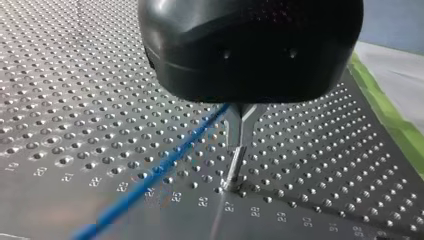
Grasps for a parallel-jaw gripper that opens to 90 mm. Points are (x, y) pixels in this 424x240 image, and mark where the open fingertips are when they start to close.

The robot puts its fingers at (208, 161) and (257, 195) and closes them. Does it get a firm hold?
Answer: Yes

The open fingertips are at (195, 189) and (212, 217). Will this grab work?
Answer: No

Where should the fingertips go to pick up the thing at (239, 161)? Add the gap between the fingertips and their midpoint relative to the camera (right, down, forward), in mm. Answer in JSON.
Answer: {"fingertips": [[226, 164], [244, 188]], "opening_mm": 28, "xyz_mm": [16, 37, 242]}

